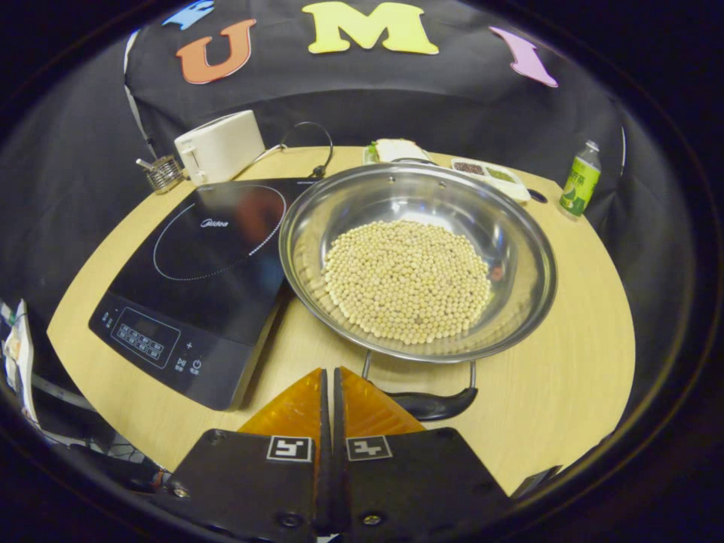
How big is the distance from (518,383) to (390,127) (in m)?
0.72

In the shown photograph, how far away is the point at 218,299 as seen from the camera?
19.1 cm

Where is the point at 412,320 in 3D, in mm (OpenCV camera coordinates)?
(49, 53, 226)

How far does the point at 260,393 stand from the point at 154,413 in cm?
13.5

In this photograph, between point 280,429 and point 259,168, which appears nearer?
point 280,429

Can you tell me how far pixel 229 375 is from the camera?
0.479 feet

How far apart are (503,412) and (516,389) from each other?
30 mm

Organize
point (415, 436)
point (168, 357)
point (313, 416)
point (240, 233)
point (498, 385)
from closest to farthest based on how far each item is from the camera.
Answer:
point (415, 436), point (313, 416), point (168, 357), point (498, 385), point (240, 233)

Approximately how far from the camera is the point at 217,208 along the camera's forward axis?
29.4 cm

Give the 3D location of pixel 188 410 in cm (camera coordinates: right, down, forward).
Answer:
(-16.5, 15.8, 15.6)

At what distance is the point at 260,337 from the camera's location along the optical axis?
0.576 feet

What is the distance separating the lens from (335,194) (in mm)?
289

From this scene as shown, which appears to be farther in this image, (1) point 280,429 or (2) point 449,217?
(2) point 449,217

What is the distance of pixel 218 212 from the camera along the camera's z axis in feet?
0.94

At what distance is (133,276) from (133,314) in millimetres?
69

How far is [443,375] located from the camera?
0.20 m

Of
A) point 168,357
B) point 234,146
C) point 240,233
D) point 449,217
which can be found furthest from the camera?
point 234,146

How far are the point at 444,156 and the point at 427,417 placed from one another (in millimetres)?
617

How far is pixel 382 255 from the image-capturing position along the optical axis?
28.1cm

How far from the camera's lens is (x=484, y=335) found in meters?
0.19

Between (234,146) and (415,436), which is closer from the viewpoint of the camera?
(415,436)

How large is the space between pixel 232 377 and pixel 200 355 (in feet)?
0.12

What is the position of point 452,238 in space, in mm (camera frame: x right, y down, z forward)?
(120, -48, 300)
